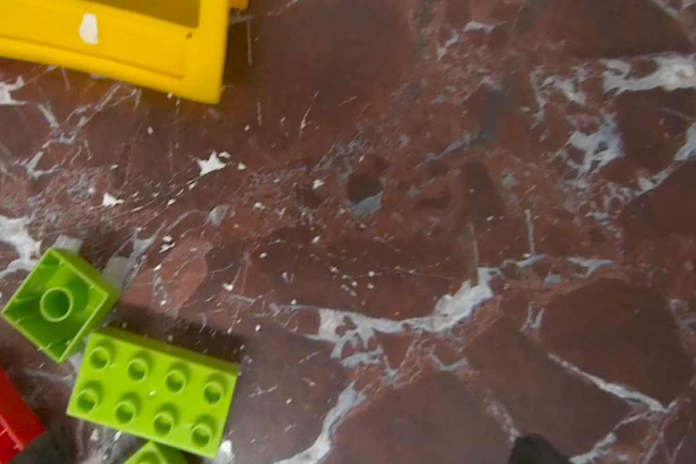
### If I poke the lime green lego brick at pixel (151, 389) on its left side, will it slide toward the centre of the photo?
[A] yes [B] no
A

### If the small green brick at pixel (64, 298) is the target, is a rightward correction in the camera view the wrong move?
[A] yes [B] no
A

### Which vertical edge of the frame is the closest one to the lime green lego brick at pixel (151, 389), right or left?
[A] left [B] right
A

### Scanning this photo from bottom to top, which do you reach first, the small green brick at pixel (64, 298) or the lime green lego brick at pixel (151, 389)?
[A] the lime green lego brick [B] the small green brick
A

